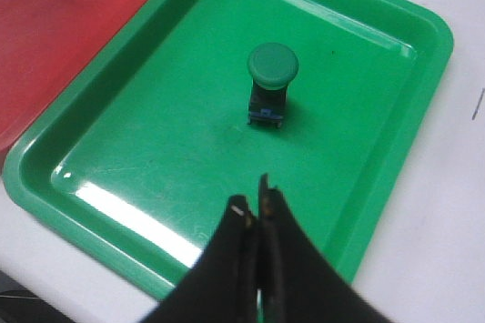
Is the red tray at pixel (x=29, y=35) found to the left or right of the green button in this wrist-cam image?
left
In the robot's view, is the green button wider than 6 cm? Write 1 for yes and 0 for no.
0
